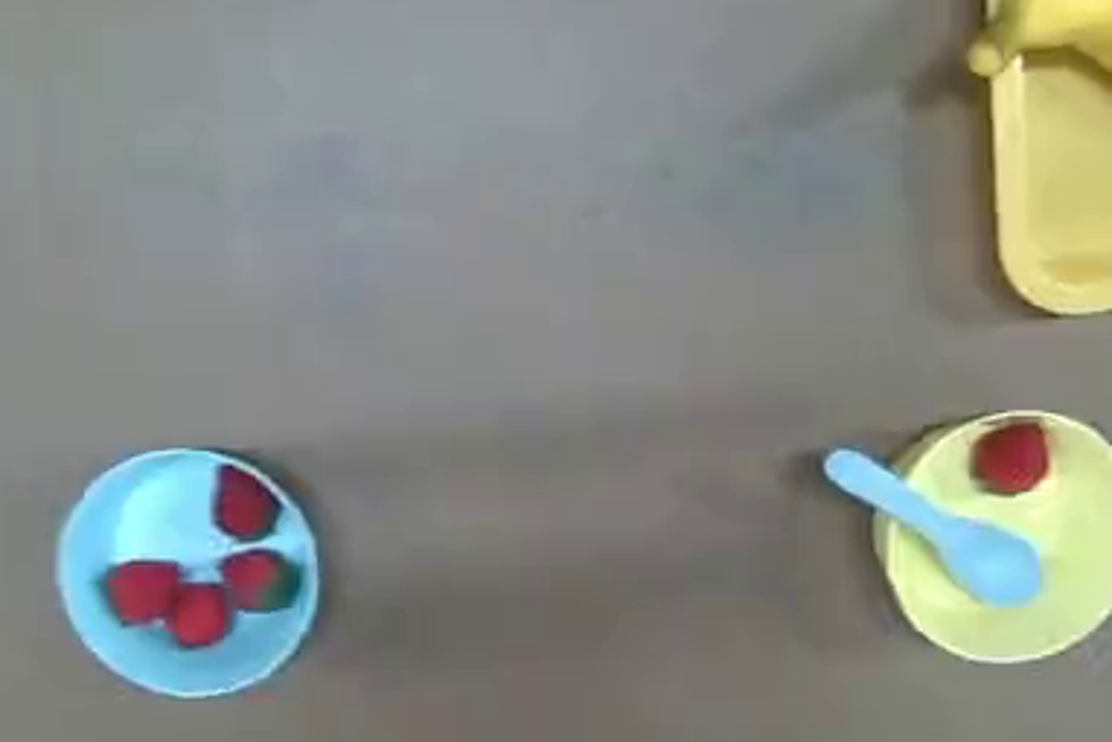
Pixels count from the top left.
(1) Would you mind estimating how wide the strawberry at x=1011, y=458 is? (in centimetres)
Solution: 3.3 cm
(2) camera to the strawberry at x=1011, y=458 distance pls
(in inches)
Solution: 20.5 in
